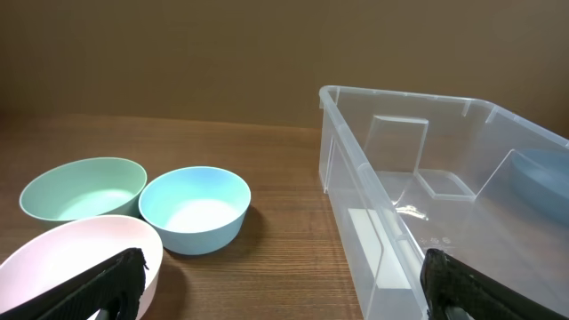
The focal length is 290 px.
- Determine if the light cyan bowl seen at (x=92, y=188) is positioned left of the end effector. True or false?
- true
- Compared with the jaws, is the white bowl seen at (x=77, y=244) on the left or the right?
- left
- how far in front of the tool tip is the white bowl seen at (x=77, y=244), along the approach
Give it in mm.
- about 137 millimeters
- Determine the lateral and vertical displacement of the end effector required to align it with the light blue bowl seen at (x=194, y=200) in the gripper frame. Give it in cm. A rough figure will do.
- left by 12 centimeters; down by 14 centimeters
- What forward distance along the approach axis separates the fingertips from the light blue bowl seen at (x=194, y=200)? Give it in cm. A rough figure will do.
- about 24 centimeters
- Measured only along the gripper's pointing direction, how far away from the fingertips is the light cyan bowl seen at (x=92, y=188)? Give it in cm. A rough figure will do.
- about 25 centimeters
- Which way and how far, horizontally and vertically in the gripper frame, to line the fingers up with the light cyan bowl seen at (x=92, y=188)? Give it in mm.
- left by 250 millimeters; down by 122 millimeters
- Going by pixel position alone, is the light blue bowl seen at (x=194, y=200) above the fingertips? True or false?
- true
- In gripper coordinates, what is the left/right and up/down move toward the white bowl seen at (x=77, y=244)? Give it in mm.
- left by 196 millimeters; down by 118 millimeters
